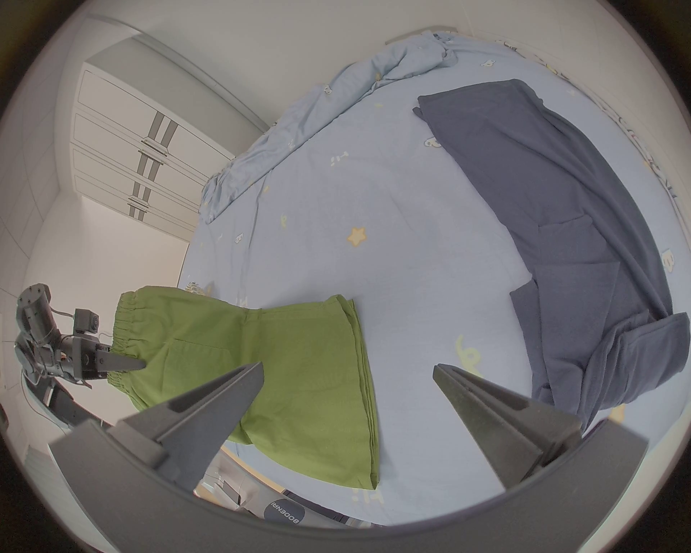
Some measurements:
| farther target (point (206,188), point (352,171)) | point (206,188) |
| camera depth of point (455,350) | 0.179 metres |
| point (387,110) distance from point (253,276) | 0.545 metres |
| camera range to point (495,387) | 0.054 metres |
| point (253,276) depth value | 0.433 metres |
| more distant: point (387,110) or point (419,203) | point (387,110) |
